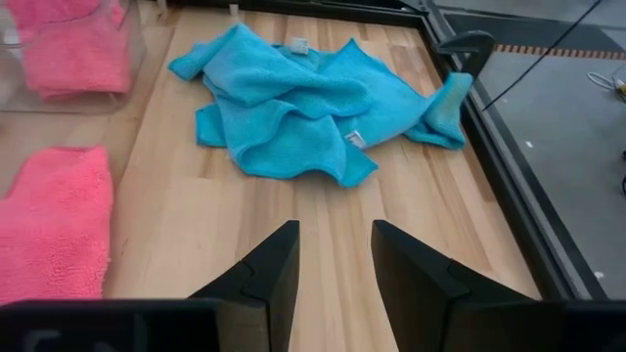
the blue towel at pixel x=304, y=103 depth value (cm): 33.4
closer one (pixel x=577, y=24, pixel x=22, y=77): pixel x=22, y=77
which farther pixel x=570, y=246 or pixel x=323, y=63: pixel x=570, y=246
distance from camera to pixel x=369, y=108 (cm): 36.1
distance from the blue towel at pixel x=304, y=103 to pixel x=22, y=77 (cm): 31.8
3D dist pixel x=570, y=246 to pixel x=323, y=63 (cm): 139.9
